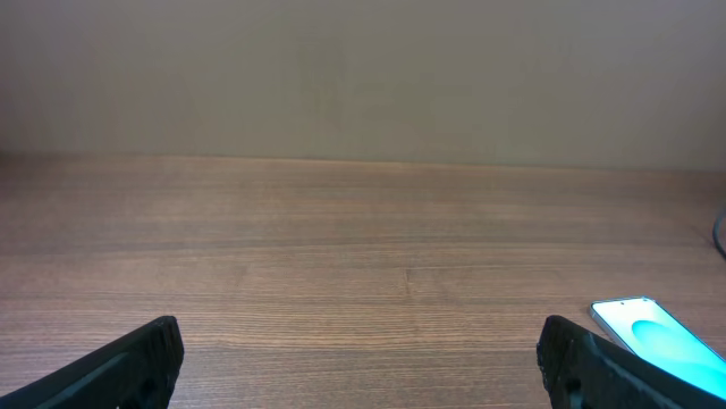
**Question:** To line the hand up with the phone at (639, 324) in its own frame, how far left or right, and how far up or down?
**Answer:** It's 246 mm right and 166 mm down in the gripper's frame.

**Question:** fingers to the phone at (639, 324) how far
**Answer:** Distance from the fingertips to the phone at (639, 324): 344 mm.

